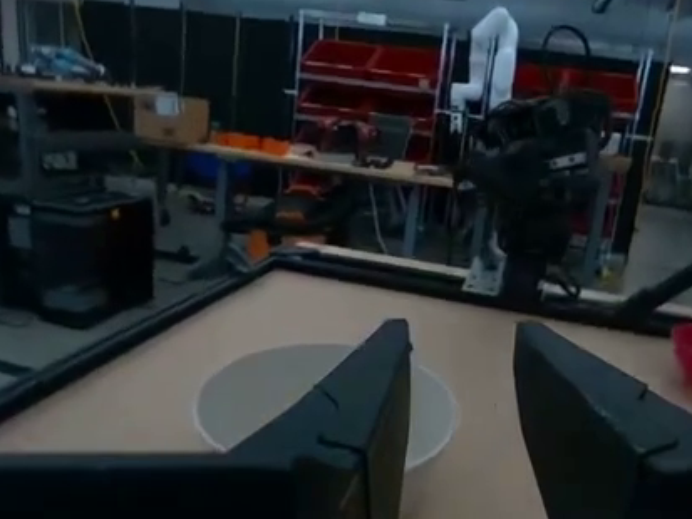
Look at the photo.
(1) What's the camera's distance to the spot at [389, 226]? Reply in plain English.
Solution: The distance from the camera to the spot at [389, 226] is 3.48 m.
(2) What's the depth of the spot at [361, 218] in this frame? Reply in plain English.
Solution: The spot at [361, 218] lies at roughly 3.49 m from the camera.
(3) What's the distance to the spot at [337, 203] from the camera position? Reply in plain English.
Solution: In this image, the depth of the spot at [337, 203] is roughly 3.28 m.
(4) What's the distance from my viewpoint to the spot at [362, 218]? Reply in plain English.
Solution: Relative to the camera, the spot at [362, 218] sits at a depth of 3.49 m.
